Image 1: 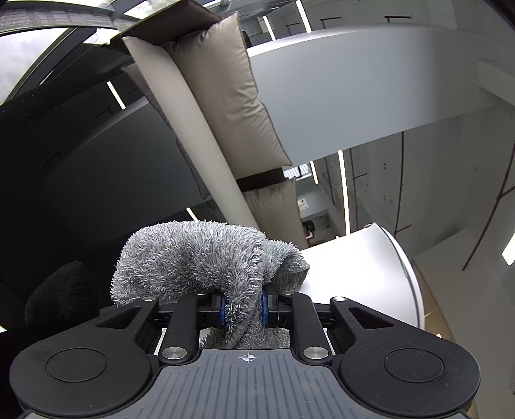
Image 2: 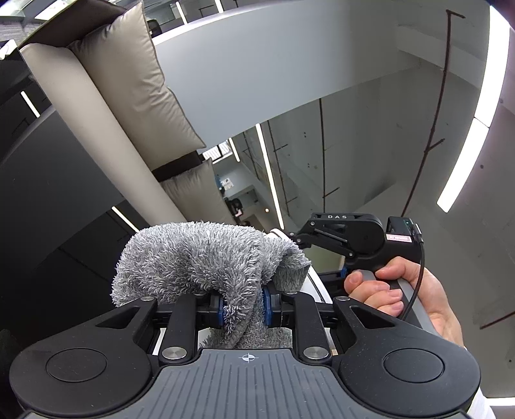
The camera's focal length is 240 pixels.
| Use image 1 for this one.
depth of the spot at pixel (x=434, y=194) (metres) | 3.79 |
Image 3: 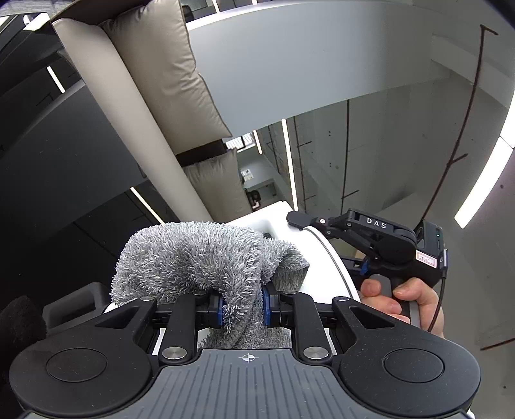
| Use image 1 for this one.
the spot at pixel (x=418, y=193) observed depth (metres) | 4.32 |
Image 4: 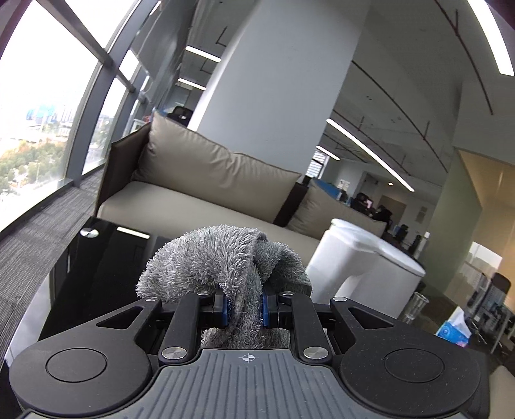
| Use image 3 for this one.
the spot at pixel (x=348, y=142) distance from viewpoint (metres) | 5.01 |
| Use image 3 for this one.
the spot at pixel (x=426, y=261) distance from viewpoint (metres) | 0.20 |
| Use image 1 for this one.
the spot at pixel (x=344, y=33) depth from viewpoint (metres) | 1.19 |
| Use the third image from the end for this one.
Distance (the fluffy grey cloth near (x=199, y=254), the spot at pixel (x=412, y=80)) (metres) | 3.96 |
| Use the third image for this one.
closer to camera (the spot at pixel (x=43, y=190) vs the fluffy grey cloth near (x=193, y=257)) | fluffy grey cloth near (x=193, y=257) |
